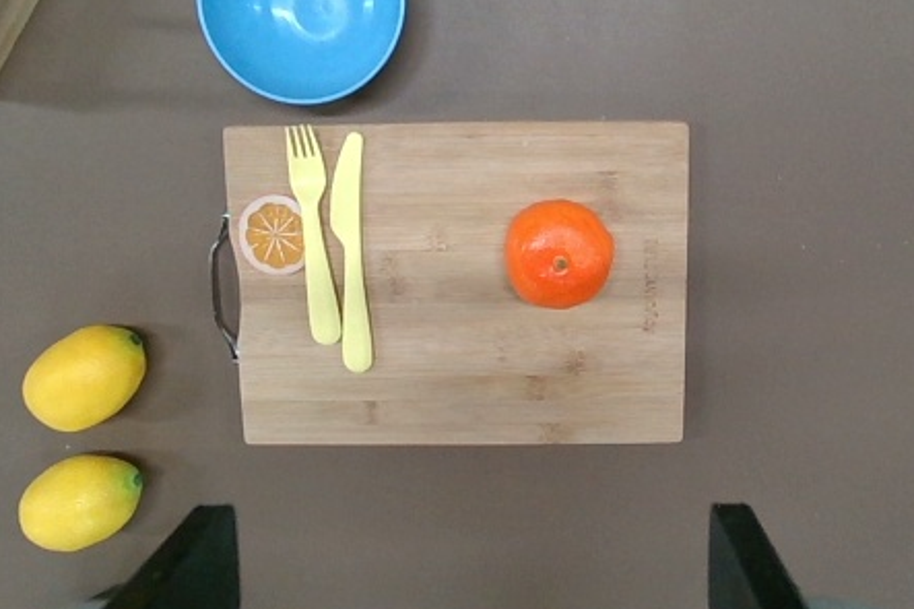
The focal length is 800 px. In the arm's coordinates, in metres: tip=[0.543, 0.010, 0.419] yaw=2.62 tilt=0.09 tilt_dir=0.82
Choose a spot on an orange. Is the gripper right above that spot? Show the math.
Orange: at (558, 242)
Going straight down, the gripper lands at: (522, 214)
Offset right in the picture ≈ 0.022 m
Offset up in the picture ≈ -0.015 m
Picture right, in the arm's axes = (cos(yaw), sin(yaw)) = (cos(2.62), sin(2.62)) = (-0.867, 0.498)
Picture up, in the arm's axes = (-sin(yaw), cos(yaw)) = (-0.498, -0.867)
Move = offset right × picture right + offset up × picture up = 0.022 × (-0.867, 0.498) + (-0.015) × (-0.498, -0.867) = (-0.012, 0.024) m
Goal = tip + move = (0.543, 0.010) + (-0.012, 0.024) = (0.531, 0.034) m
Distance to move = √((-0.012)² + 0.024²) = 0.027 m
Lined up (within 0.02 m)? 0.027 ≥ 0.02, so no
